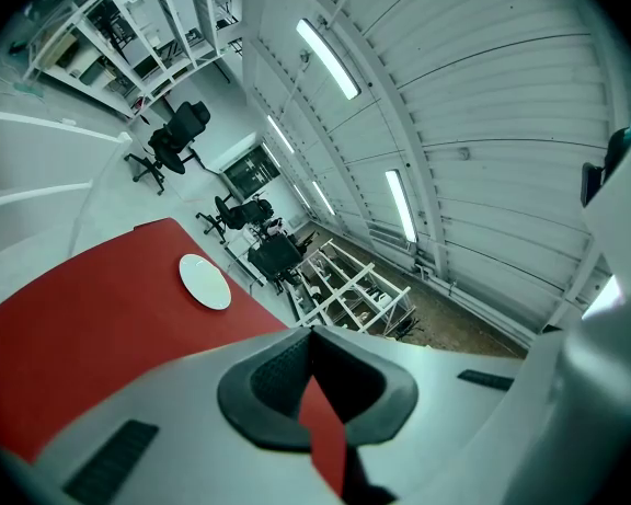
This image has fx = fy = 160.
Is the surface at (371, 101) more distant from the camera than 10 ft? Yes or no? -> no
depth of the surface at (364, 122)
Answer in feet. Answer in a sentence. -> The depth is 6.5 ft.
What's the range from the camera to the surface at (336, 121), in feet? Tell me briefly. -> Close to 7.8 ft.
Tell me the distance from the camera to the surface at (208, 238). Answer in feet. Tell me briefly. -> Roughly 6.9 ft.
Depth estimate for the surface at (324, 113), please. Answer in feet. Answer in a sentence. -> I'd estimate 8.0 ft.
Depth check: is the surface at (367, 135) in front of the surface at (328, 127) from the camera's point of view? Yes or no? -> yes
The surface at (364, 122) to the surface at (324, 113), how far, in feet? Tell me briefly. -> Approximately 3.0 ft.
